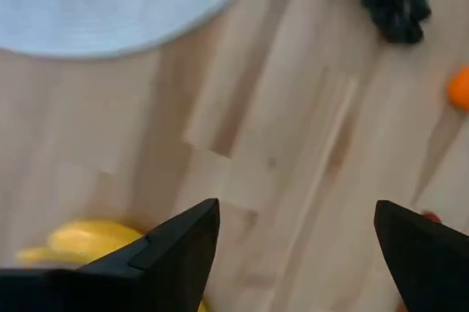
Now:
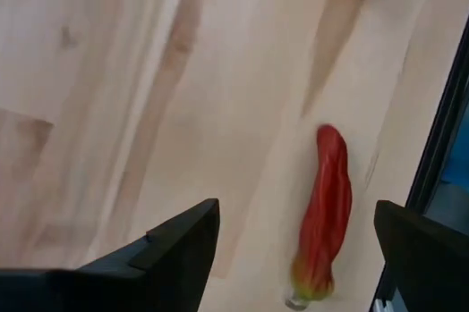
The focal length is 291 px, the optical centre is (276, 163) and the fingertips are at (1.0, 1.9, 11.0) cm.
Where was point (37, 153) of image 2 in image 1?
[249, 230]
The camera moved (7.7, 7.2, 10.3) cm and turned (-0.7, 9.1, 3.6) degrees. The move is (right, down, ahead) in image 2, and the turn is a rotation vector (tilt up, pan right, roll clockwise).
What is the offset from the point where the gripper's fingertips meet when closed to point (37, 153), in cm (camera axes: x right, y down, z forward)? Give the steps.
Match in image 1: (249, 230)
Lens distortion: small
Without the rotation = (249, 230) rotated by (0.7, -9.1, -3.6) degrees = (206, 231)
Disparity in x = 206 - 37 = 169 px
Pixels from centre = 206 - 276 = -70 px
Depth = (focal length * move right - pixels from centre * move ahead) / disparity = (291 * 7.7 - (-70) * 10.3) / 169 = (2240.7 - (-721)) / 169 = 2961.7 / 169 = 17.5 cm
Right of the camera ≈ -14.6 cm
Down from the camera ≈ -0.6 cm
From the fingertips = (right, down, depth) - fingertips = (-14.6, -0.6, 17.5) - (1.0, 1.9, 11.0) = (-15.6, -2.5, 6.5) cm
Between the fingers? no
